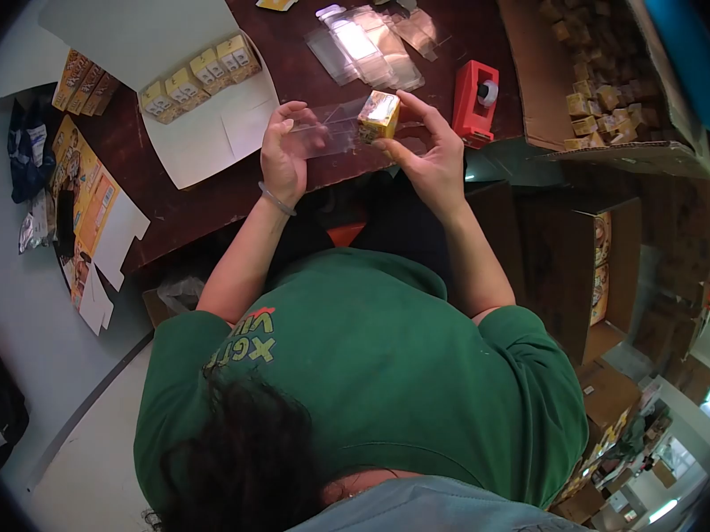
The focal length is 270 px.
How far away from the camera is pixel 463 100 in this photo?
1.207 feet

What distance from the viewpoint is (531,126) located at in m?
0.40

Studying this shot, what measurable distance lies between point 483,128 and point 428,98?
11.1 cm

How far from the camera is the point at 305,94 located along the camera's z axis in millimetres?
390

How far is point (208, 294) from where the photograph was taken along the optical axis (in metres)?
0.35

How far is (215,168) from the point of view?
0.38 meters

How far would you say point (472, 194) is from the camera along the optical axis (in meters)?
0.63

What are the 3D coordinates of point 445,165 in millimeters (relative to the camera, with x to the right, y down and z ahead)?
(96, -106, 263)

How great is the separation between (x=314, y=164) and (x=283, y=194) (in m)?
0.12

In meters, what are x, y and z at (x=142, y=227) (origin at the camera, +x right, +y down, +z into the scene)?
(-0.415, -0.073, 0.410)

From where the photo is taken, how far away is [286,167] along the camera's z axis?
301mm

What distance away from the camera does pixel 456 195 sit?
0.923 feet

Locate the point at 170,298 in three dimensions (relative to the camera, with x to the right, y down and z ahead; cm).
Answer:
(-52.3, 9.3, 64.0)

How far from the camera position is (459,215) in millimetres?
296
